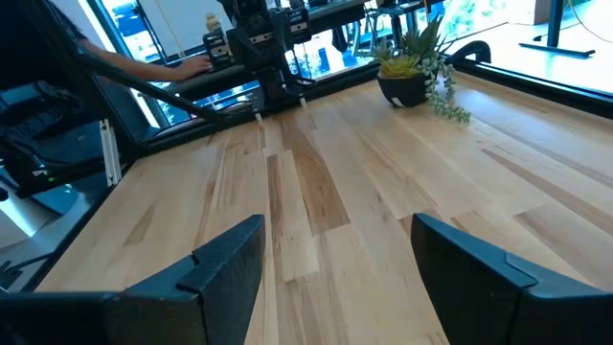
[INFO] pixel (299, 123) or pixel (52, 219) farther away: pixel (52, 219)
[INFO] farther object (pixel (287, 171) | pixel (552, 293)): pixel (287, 171)
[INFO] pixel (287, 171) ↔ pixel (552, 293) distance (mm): 424
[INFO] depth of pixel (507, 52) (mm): 3059
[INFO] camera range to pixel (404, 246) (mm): 286
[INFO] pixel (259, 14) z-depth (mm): 519
